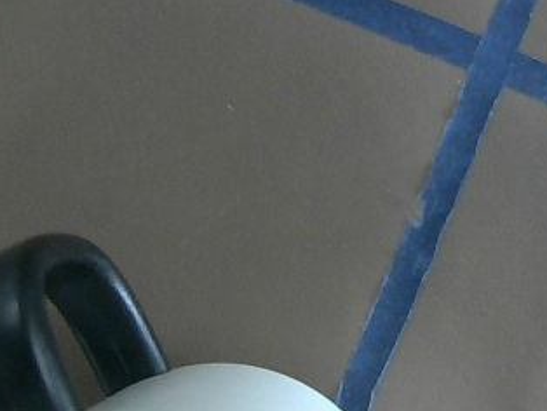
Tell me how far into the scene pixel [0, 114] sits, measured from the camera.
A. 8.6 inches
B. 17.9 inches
A
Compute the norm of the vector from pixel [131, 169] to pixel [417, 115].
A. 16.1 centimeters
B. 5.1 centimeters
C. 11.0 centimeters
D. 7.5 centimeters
D
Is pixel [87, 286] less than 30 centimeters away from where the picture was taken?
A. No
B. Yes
B
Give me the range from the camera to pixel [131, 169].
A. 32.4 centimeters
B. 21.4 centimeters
B
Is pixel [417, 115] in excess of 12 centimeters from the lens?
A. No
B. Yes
B
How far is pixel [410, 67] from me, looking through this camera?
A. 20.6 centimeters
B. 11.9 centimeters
A
